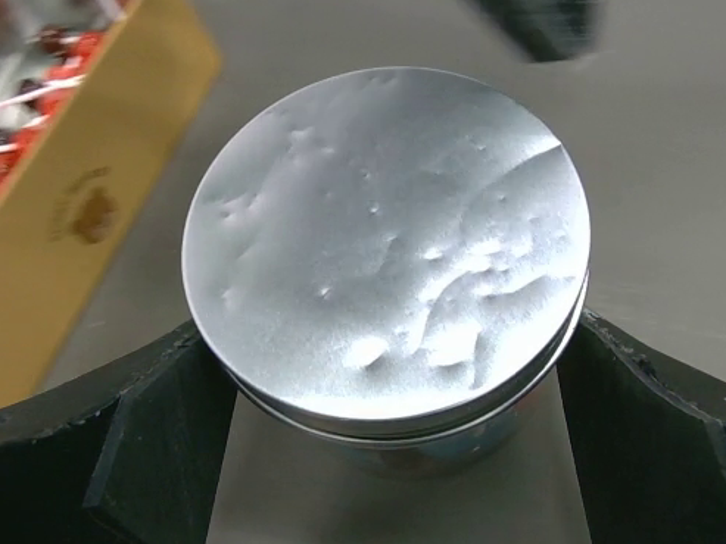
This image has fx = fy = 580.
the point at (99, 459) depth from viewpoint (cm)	8
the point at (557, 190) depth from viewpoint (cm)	11
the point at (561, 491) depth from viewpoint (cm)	15
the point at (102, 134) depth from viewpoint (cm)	20
